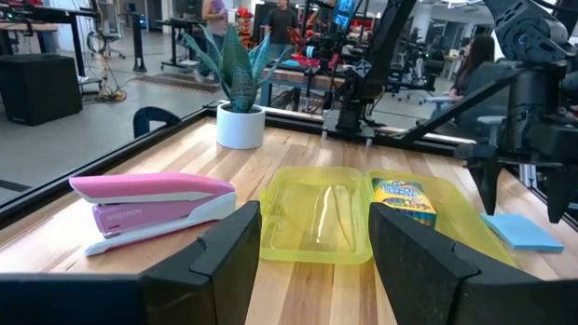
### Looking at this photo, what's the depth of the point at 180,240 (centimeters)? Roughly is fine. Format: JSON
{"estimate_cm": 34}

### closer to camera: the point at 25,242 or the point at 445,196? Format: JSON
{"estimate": "point at 25,242"}

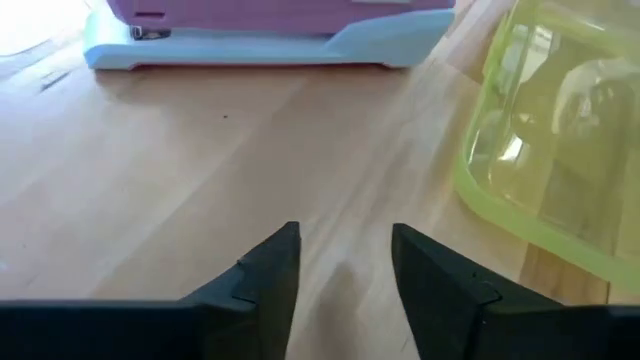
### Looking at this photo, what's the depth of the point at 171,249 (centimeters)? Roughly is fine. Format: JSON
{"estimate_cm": 11}

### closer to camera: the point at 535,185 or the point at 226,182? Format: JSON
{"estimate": "point at 226,182"}

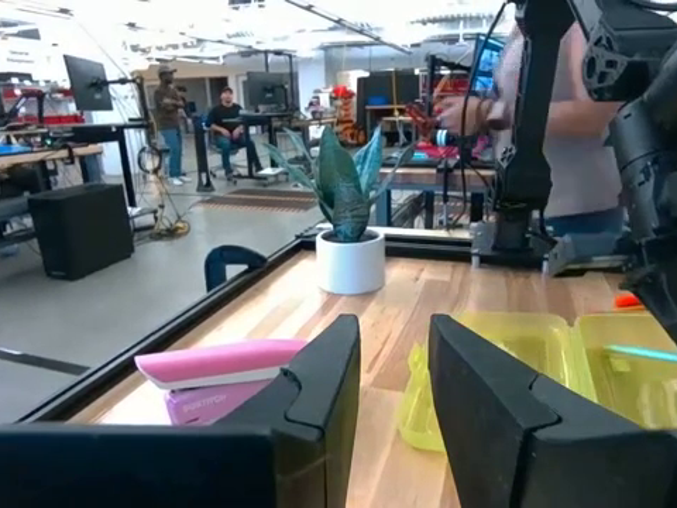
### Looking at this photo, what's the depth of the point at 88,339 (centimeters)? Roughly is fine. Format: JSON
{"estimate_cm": 227}

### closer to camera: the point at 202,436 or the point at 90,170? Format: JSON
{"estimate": "point at 202,436"}

